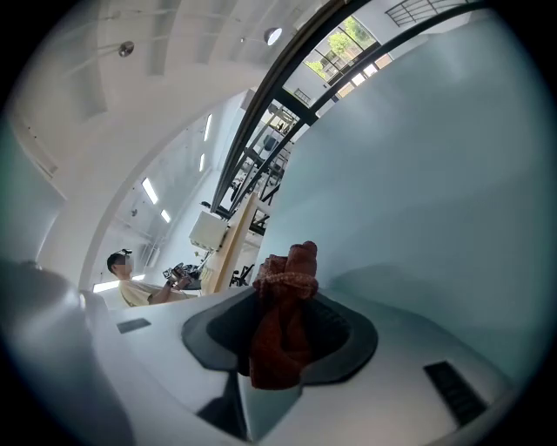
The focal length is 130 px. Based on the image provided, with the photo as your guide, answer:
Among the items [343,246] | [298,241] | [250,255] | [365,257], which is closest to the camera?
[365,257]

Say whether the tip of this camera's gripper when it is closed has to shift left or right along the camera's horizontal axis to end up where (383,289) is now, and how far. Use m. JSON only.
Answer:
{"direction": "right", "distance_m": 0.084}

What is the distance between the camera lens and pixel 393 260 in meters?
0.081

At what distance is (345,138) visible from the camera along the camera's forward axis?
0.689 ft

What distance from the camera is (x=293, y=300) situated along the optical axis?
3.22 inches

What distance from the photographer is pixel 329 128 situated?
29.2cm

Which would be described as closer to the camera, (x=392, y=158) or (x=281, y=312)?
(x=281, y=312)

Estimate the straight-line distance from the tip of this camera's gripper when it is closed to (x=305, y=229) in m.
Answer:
0.108

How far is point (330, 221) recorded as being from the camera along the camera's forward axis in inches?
6.30

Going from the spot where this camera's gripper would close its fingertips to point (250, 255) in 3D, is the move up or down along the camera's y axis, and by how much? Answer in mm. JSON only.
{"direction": "down", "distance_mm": 622}

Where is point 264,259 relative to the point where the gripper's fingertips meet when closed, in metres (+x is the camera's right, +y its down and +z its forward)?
(-0.028, 0.025, 0.164)

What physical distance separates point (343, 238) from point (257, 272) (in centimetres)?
20.4

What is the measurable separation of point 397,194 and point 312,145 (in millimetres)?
305

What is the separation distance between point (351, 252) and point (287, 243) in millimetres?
119

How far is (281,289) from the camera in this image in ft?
0.273

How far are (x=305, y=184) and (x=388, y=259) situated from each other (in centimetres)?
21.2

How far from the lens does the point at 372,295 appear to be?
8.2cm

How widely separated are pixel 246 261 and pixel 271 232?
2.475m

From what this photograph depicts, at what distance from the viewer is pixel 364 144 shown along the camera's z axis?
0.161 m

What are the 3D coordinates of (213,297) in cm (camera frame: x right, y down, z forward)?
(-4.1, 4.6, 6.9)

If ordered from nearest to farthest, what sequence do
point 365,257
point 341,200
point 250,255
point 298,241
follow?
point 365,257
point 341,200
point 298,241
point 250,255

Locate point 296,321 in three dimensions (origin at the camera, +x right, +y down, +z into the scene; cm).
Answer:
(1.0, 6.7, 7.6)

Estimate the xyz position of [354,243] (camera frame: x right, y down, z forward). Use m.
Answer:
(0.072, 0.021, 0.118)

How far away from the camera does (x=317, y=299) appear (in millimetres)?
74

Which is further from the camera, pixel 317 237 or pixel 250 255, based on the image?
pixel 250 255

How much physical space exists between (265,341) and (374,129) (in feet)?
0.911
